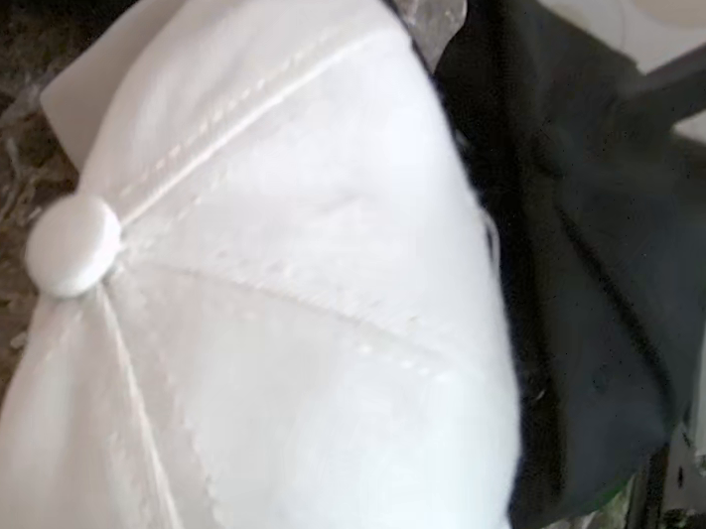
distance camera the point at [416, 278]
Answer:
about 10.3 cm
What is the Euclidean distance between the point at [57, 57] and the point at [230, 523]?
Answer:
about 15.6 cm
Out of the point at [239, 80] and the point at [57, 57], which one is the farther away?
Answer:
the point at [57, 57]
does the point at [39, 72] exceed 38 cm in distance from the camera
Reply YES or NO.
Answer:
NO
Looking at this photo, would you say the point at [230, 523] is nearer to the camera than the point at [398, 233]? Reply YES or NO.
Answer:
YES
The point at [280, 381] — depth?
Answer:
about 8.5 cm
